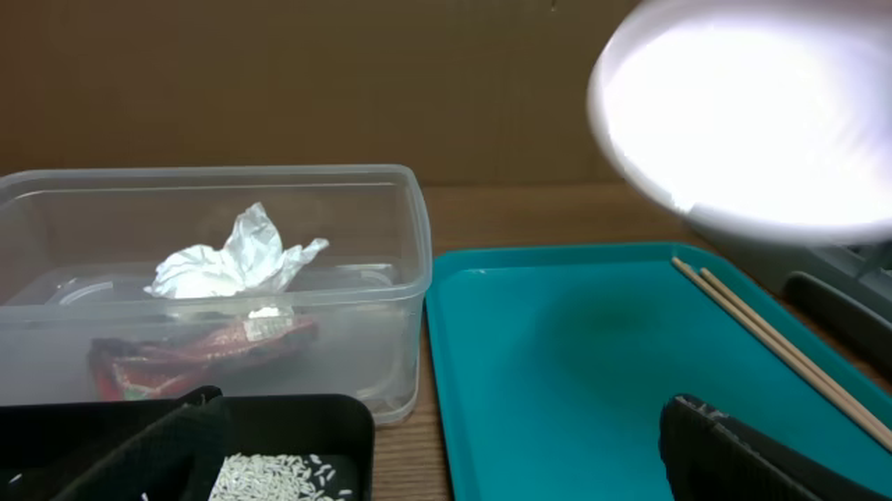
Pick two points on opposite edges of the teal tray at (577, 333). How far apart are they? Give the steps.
Physical span ≈ 30.6 cm
Edge pixels: (437, 377), (853, 367)
Span in the image = sqrt((853 - 437)^2 + (377 - 367)^2) = 416 px
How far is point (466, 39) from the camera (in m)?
0.535
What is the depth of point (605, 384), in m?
0.325
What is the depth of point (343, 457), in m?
0.264
